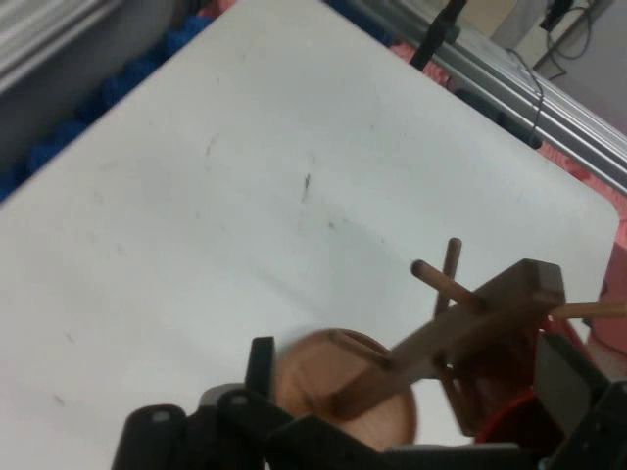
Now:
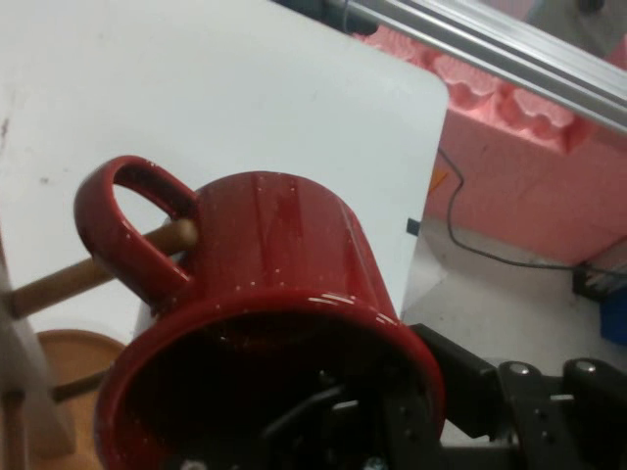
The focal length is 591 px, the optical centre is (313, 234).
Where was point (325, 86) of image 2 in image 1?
[526, 194]
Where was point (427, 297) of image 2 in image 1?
hidden
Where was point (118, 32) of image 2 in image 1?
[384, 125]
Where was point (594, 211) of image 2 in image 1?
out of view
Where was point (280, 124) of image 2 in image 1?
[491, 217]
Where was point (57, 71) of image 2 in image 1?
[343, 147]
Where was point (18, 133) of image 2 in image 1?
[316, 187]
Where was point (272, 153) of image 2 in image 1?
[484, 238]
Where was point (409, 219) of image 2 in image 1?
hidden
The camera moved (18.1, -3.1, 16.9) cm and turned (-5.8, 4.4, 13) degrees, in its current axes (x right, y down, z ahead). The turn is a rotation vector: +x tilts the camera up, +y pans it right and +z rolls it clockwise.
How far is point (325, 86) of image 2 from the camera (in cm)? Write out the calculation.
Same point in image 1: (526, 194)
Lens distortion: small
Without the rotation = (526, 194) rotated by (5.8, -4.4, -13) degrees = (458, 94)
Disparity in x = 458 − 325 = 133 px
Pixels from centre = 458 − 313 = 145 px
Depth = (focal length × move right − pixels from centre × move ahead) ÷ disparity = (591 × 18.1 − 145 × 16.9) ÷ 133 = (10697.1 − 2450.5) ÷ 133 = 8246.6 ÷ 133 = 62.0 cm
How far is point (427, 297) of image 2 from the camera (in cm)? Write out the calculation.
Same point in image 1: hidden, so can't triangulate
Depth by eye ≈ 119.5 cm
